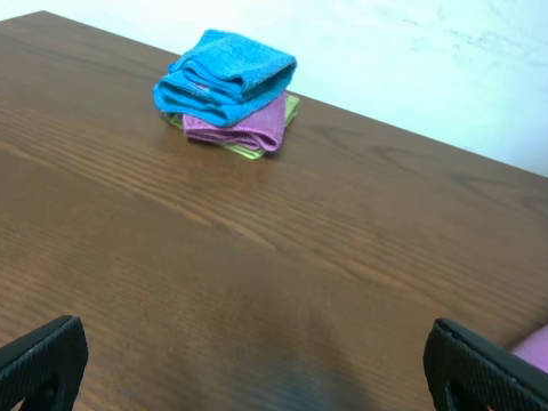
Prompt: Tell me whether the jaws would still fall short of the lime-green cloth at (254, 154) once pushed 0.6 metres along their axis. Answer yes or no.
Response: No.

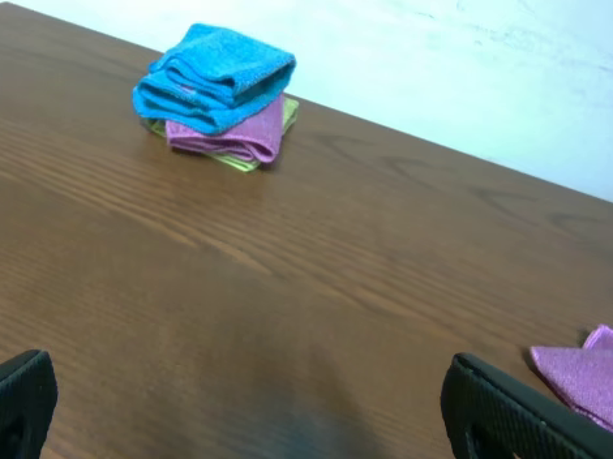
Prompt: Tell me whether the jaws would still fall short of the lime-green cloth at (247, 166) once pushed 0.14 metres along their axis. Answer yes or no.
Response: Yes.

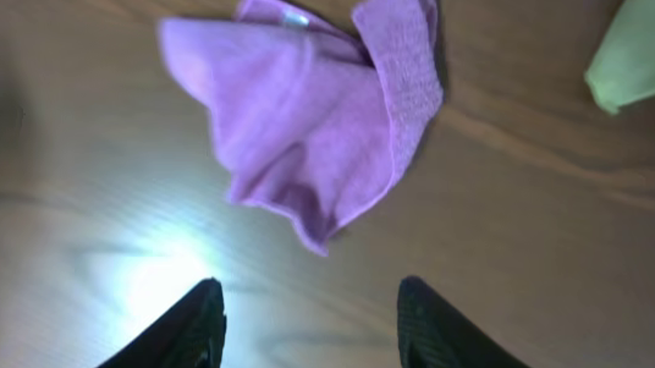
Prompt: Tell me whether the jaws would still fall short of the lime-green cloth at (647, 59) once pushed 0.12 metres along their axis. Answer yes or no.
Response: Yes.

